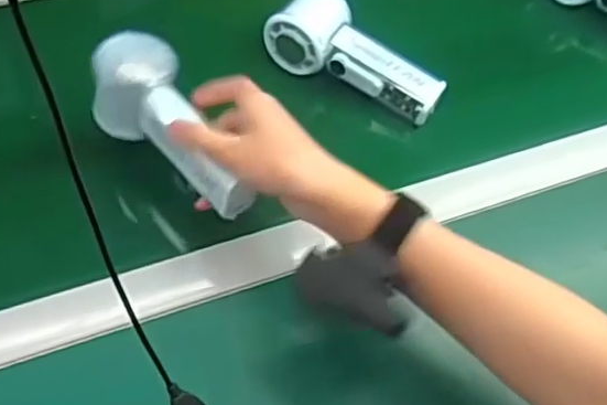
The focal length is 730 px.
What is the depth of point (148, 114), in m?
0.500
